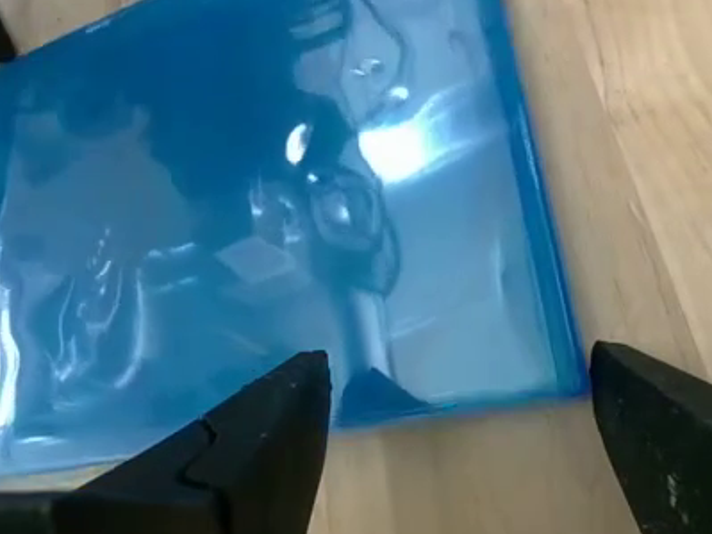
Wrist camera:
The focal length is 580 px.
**Question:** If you measured from the camera, how much farther would the point at (134, 0) be than the point at (288, 372)?
(1) 163 millimeters
(2) 80 millimeters
**Answer:** (2)

**Question:** If you measured from the camera, how much farther would the point at (514, 61) be than the point at (609, 484)?
(1) 8 millimeters
(2) 24 millimeters
(3) 42 millimeters
(4) 13 millimeters
**Answer:** (2)

**Question:** What's the z-distance of the point at (480, 315) from the camera?
(1) 225 millimeters
(2) 109 millimeters
(3) 53 millimeters
**Answer:** (2)

**Question:** Is the point at (570, 122) more than 150 millimeters from where the picture was taken?
(1) Yes
(2) No
**Answer:** (2)

**Question:** Tell me the distance between the camera and the point at (395, 400).
(1) 112 millimeters
(2) 241 millimeters
**Answer:** (1)

